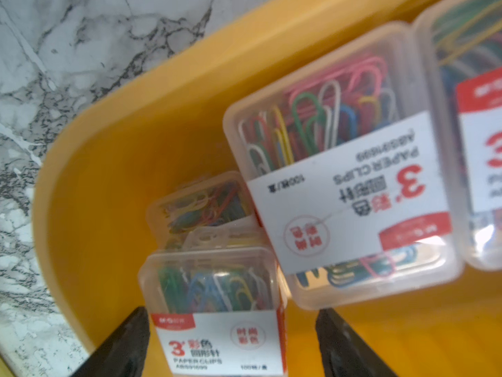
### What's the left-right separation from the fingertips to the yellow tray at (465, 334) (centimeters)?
Roughly 11.9 centimeters to the right.

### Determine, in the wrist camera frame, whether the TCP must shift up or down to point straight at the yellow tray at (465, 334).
The answer is down.

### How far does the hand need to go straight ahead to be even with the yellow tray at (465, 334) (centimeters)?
The yellow tray at (465, 334): 1.0 centimeters.

